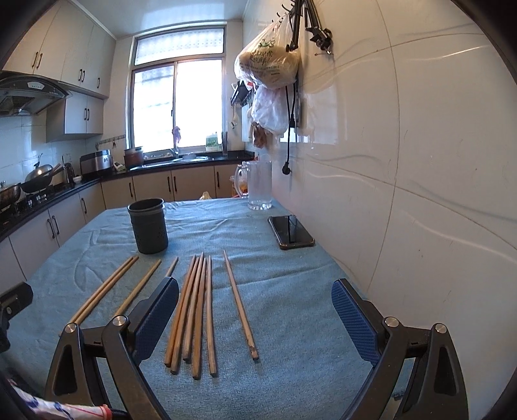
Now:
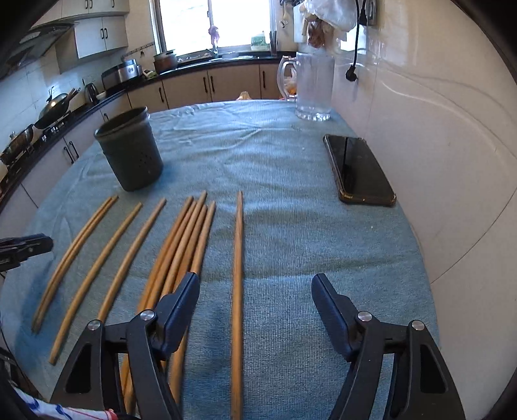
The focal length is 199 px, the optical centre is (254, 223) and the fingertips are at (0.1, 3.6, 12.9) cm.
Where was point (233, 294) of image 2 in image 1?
[233, 290]
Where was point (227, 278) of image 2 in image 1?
[227, 286]
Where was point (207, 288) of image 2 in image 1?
[217, 291]
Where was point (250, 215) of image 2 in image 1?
[232, 260]
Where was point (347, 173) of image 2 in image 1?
[284, 234]
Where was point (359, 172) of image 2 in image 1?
[291, 232]
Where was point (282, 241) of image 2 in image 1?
[252, 269]
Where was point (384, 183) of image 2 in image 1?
[307, 235]
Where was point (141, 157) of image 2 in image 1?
[159, 231]
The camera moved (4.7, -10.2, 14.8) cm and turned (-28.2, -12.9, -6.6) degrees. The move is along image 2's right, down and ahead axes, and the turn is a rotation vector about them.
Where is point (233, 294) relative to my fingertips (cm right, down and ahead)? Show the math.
In image 1: (233, 290)
Lens distortion: small
Without the rotation = (233, 290) rotated by (28.2, 12.9, 6.6) degrees = (277, 189)
Shift in y = 189 − 294 = -105 px
Pixels from centre = 189 − 223 = -34 px
Depth = (focal length × move down − pixels from centre × move ahead) / shift = (199 × (-10.2) − (-34) × 14.8) / (-105) = (-2029.8 − (-503.2)) / (-105) = -1526.6 / (-105) = 14.5 cm
Right of the camera ≈ -1.6 cm
Down from the camera ≈ 5.5 cm
From the fingertips = (right, down, depth) − fingertips = (-1.6, 5.5, 14.5) − (0.1, 3.6, 12.9) = (-1.7, 1.9, 1.6) cm
Between the fingers? no
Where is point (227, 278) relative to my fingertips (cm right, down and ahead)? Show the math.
In image 1: (227, 286)
Lens distortion: small
Without the rotation = (227, 286) rotated by (28.2, 12.9, 6.6) degrees = (272, 185)
Shift in y = 185 − 278 = -93 px
Pixels from centre = 185 − 223 = -38 px
Depth = (focal length × move down − pixels from centre × move ahead) / shift = (199 × (-10.2) − (-38) × 14.8) / (-93) = (-2029.8 − (-562.4)) / (-93) = -1467.4 / (-93) = 15.8 cm
Right of the camera = (x − centre x) × depth / focal length = (227 − 254) × 15.8 / 199 = -2.1 cm
Down from the camera = (y − centre y) × depth / focal length = (278 − 223) × 15.8 / 199 = 4.4 cm
From the fingertips = (right, down, depth) − fingertips = (-2.1, 4.4, 15.8) − (0.1, 3.6, 12.9) = (-2.2, 0.8, 2.9) cm
Between the fingers? no
